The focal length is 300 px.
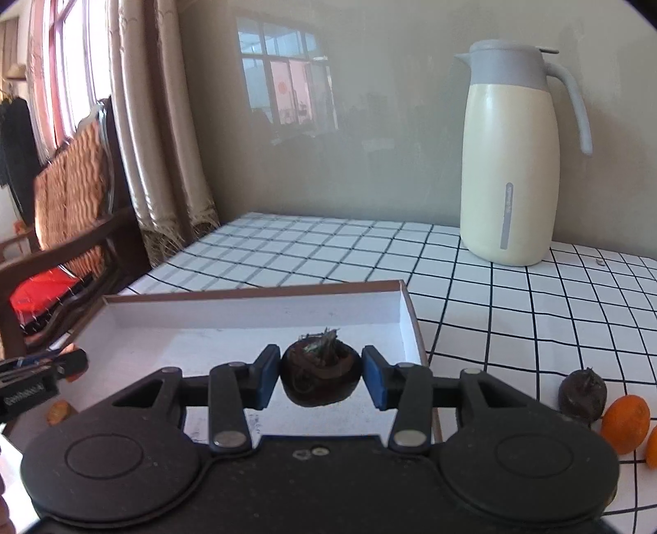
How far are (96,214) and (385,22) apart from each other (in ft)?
2.610

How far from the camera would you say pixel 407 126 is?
1.361ft

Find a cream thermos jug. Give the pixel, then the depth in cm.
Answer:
(511, 164), 27.0 cm

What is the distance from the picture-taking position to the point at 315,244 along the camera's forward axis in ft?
1.473

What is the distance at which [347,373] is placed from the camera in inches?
4.70

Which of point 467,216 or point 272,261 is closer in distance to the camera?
point 467,216

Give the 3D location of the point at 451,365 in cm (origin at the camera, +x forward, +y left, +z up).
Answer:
(22.3, -10.3, -6.9)

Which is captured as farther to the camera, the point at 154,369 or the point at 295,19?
the point at 295,19

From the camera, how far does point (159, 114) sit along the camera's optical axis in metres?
0.510

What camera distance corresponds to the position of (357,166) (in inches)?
19.19

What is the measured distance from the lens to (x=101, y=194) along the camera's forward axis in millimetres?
636

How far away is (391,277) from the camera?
0.344 m

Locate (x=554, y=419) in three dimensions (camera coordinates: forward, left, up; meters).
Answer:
(0.052, -0.056, -0.034)

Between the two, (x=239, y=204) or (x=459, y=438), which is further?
(x=239, y=204)

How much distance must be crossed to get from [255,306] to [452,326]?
0.183 metres

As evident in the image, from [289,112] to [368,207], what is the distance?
0.224m

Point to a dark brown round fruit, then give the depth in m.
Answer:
(321, 376), 0.117 m

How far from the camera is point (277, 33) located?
0.415 meters

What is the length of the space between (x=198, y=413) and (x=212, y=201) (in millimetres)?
544
